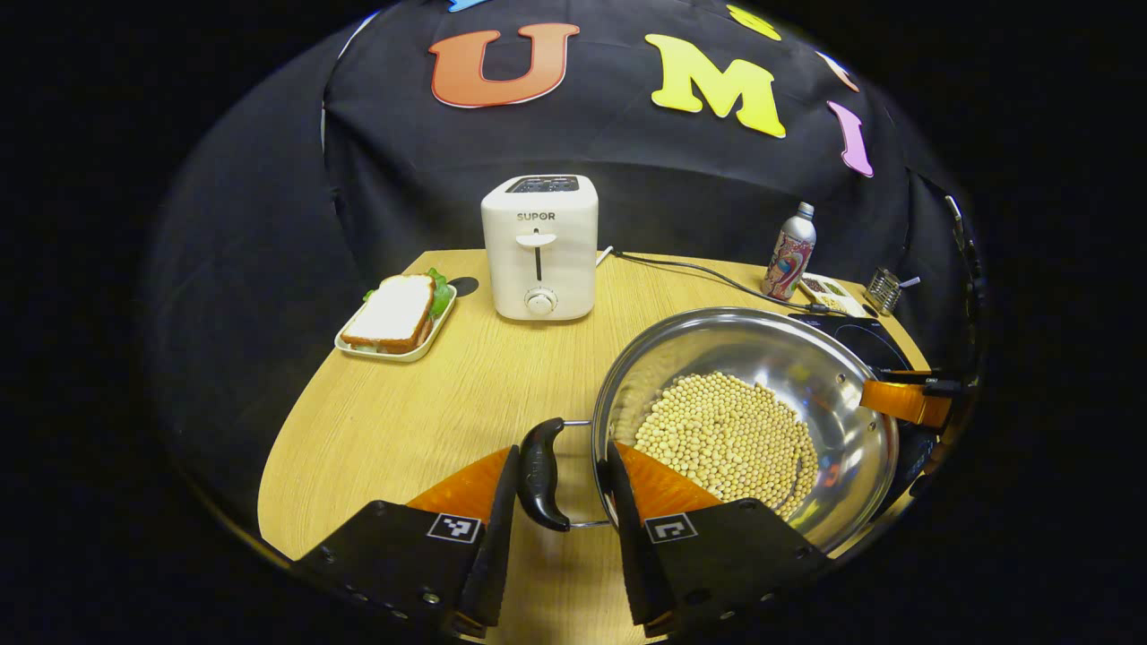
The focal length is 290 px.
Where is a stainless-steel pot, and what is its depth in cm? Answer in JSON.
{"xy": [750, 343], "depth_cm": 22.3}
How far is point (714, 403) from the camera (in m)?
0.215
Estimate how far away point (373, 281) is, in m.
0.513
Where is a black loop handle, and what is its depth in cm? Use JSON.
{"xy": [539, 462], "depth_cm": 12.5}
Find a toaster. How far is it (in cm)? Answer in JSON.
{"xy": [539, 209], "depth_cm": 22.9}
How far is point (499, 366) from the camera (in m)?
0.265
